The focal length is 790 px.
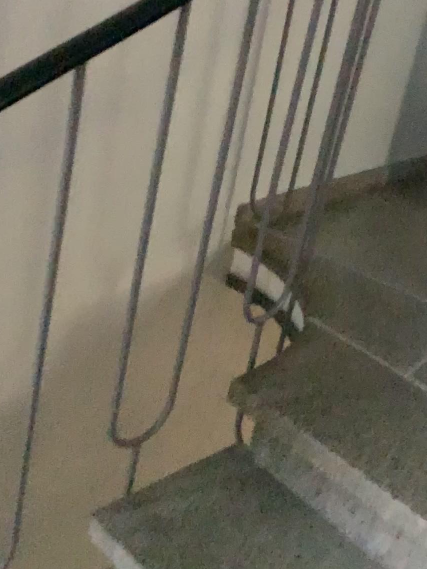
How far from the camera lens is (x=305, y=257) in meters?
1.79

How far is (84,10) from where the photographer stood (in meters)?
1.51

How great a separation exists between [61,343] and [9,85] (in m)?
0.93

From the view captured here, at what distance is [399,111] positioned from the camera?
2.82 meters

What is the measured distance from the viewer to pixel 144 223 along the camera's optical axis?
1279 mm

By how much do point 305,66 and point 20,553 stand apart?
58.1 inches

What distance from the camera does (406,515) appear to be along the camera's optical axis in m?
1.31

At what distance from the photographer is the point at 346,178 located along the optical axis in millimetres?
2743

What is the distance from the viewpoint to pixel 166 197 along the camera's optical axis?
203 centimetres

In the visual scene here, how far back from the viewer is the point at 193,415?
253 centimetres

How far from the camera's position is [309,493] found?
4.91ft

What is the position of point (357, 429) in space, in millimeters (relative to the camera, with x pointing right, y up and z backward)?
(264, -265, -1454)

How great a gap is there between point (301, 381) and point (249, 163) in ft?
2.50

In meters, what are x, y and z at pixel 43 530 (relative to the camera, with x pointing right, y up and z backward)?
(-0.43, -0.63, -2.11)

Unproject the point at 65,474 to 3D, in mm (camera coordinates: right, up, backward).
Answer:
(-378, -487, -2098)

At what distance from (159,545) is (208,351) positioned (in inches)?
45.0

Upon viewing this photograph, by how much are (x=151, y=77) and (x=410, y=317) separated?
0.84 meters
